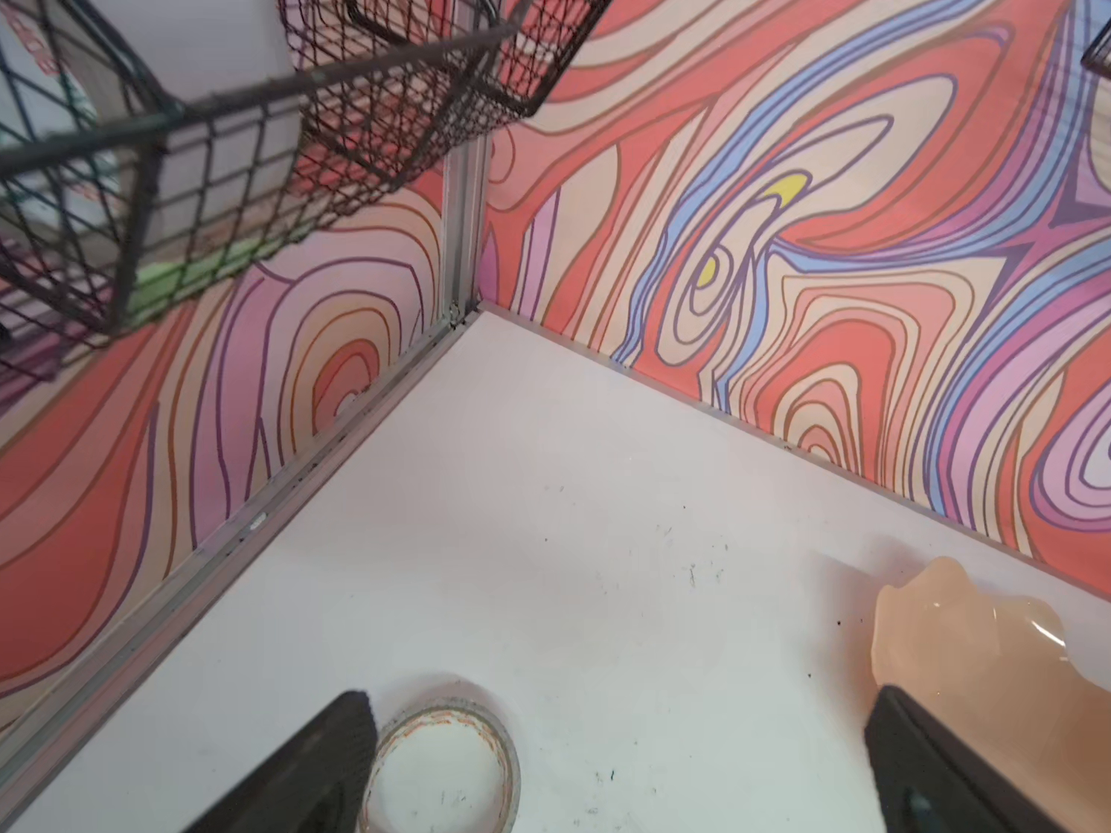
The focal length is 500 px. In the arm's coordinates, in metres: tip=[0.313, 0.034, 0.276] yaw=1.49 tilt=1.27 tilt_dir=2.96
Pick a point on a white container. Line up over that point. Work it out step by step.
White container: at (202, 46)
Where the gripper would land: below the image
Error right in the image ~ -0.111 m
Error up in the image ~ 0.106 m
Image right, in the arm's axes = (cos(yaw), sin(yaw)) = (cos(1.49), sin(1.49)) = (0.081, 0.997)
Image up, in the arm's axes = (-sin(yaw), cos(yaw)) = (-0.997, 0.081)
Move = error right * image right + error up * image up = -0.111 * (0.081, 0.997) + 0.106 * (-0.997, 0.081) = (-0.115, -0.102) m
New position = tip + move = (0.313, 0.034) + (-0.115, -0.102) = (0.198, -0.068) m
Distance to move = sqrt((-0.115)**2 + (-0.102)**2) = 0.154 m
Already lined up (within 0.02 m)? 0.154 >= 0.02, so no
